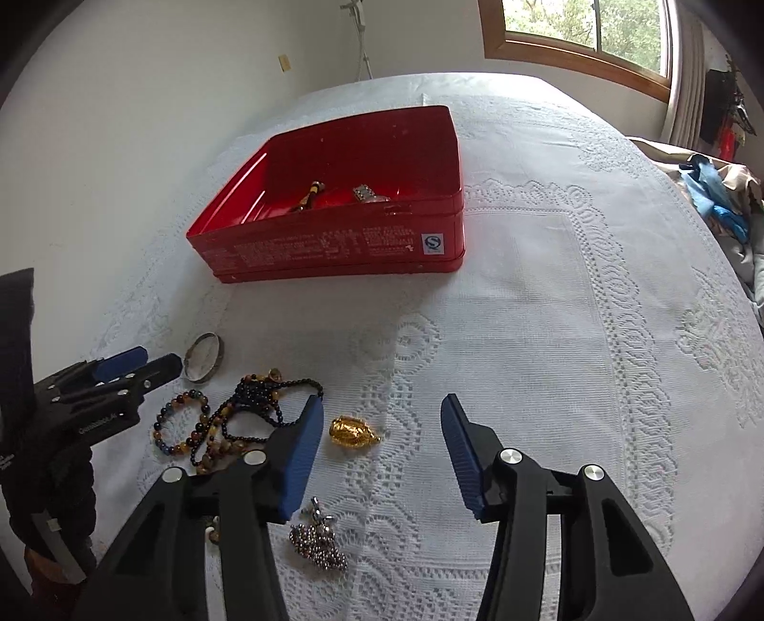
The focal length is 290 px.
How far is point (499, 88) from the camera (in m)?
0.528
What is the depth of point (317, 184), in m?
0.314
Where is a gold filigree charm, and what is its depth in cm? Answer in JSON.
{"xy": [354, 431], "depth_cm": 16.3}
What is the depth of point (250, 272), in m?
0.251
